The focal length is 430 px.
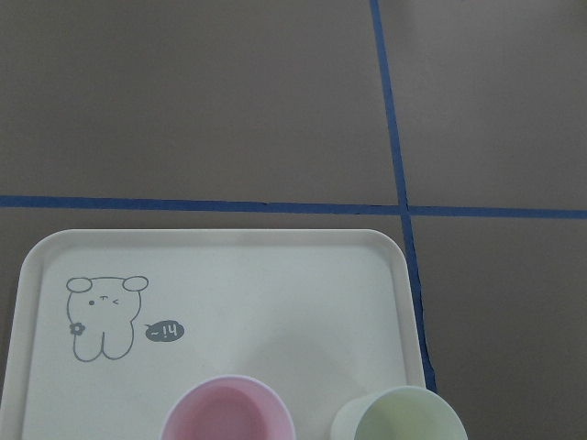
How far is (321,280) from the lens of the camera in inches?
14.48

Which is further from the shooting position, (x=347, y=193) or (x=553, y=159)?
(x=553, y=159)

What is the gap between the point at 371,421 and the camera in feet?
1.102

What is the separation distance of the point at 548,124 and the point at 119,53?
0.464 meters

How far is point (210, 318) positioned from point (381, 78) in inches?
12.05

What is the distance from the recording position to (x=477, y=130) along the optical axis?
0.459 m

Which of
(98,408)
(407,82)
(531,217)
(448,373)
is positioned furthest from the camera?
(407,82)

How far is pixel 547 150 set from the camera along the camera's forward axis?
0.468 m

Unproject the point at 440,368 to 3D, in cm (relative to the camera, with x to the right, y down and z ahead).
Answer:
(12.5, 12.5, 36.2)

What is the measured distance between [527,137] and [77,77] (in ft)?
1.528

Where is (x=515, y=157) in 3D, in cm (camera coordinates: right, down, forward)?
(23.8, -7.0, 45.7)

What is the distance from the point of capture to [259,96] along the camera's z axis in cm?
42.2

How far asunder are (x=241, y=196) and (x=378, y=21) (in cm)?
27.3

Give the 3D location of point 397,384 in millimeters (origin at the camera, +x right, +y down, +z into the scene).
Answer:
(85, 133, 350)

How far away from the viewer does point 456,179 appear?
0.432 metres

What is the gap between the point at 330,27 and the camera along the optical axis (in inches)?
18.52

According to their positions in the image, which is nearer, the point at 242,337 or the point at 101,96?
the point at 242,337

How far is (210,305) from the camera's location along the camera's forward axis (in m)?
0.343

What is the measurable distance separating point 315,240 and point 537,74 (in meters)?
0.358

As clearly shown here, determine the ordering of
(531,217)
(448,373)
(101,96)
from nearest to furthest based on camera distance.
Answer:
(448,373)
(101,96)
(531,217)

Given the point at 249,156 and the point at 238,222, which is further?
the point at 249,156

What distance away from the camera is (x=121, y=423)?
0.994ft

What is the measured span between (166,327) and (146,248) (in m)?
0.066
